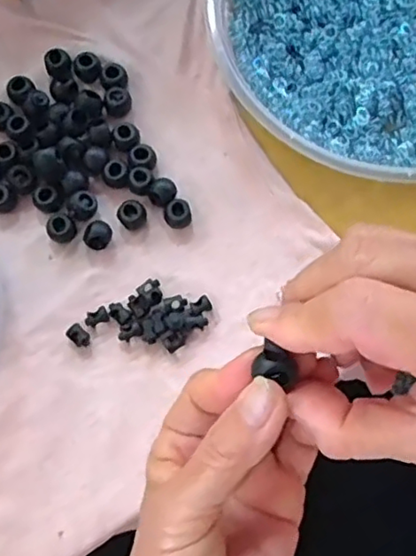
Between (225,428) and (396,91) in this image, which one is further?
(396,91)

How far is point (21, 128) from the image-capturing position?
1.103 ft

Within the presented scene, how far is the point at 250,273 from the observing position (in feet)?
1.065

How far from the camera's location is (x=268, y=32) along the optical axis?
33.8cm

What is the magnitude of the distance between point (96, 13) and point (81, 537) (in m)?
0.292

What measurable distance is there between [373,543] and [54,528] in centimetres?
22.4

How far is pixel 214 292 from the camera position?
0.322 meters

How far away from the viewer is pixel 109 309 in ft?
1.040

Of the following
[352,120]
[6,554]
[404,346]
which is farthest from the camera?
[352,120]

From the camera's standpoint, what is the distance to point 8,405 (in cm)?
30.7

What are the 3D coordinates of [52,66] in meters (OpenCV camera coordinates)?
(-0.088, -0.120, 0.347)

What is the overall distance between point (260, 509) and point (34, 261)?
0.579 feet

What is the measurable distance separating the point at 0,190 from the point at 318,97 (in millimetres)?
180

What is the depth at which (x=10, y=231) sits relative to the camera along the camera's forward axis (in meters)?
0.331

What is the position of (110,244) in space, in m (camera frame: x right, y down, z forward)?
(-0.053, -0.018, 0.329)

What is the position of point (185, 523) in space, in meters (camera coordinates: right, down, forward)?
(-0.008, 0.085, 0.206)

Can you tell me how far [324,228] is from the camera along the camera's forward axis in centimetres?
32.8

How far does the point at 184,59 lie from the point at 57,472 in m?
0.238

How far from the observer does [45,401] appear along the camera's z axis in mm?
308

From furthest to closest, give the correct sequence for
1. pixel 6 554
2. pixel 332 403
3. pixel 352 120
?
pixel 352 120 > pixel 6 554 > pixel 332 403

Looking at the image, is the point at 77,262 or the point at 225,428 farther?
the point at 77,262

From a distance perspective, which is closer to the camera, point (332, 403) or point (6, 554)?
point (332, 403)

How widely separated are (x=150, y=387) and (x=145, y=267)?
6.4 cm
